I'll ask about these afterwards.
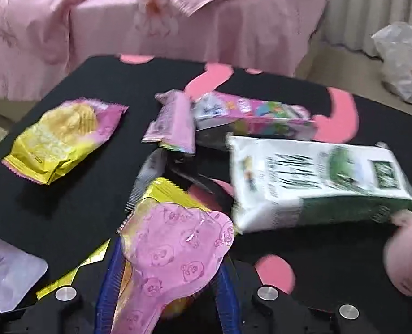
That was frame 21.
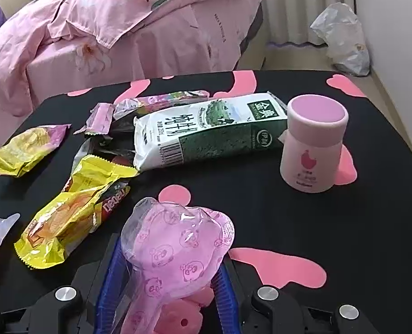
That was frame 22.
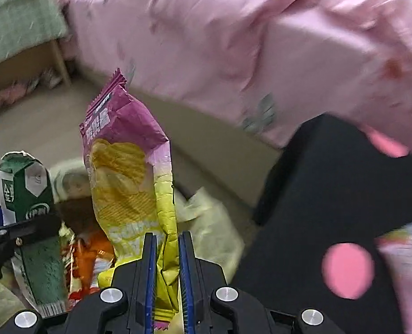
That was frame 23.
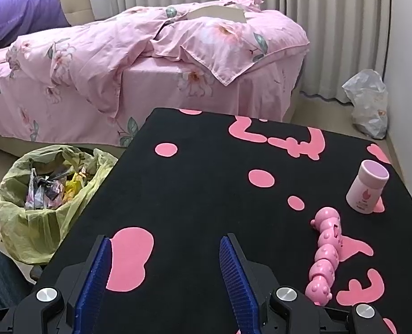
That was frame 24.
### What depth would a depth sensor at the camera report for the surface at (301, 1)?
It's 1.878 m away.

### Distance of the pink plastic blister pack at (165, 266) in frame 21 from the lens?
Somewhere near 0.100 m.

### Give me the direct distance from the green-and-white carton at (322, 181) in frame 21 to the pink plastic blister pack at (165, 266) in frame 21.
Somewhere around 0.133 m.

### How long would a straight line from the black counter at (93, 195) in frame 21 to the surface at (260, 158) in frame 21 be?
Around 0.127 m.

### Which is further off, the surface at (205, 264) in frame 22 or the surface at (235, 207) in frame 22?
That's the surface at (235, 207) in frame 22.

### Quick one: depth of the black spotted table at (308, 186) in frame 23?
Depth: 0.230 m.

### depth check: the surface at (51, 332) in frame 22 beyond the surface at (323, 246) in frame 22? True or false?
False.

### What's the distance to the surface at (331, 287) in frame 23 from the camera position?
Around 0.168 m.

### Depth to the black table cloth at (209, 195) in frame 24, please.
Looks like 0.385 m.

